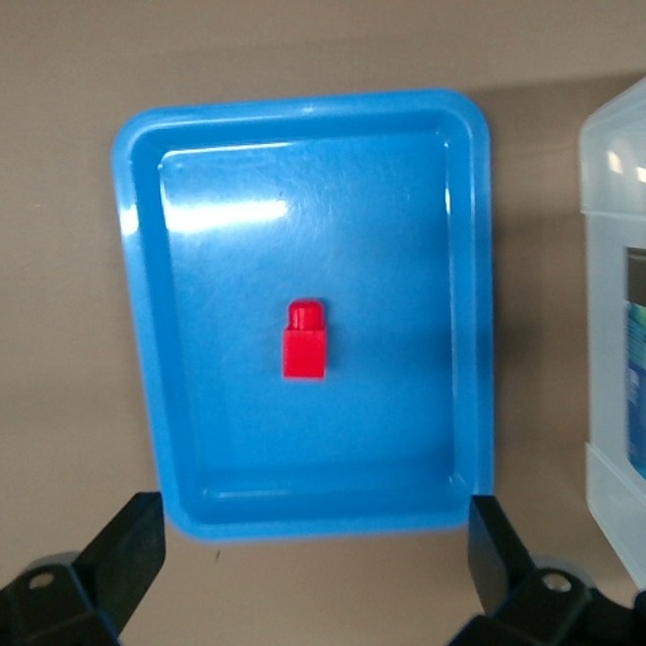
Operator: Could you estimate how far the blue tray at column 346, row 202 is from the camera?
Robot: 39.6 cm
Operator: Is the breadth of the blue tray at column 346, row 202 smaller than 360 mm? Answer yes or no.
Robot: Yes
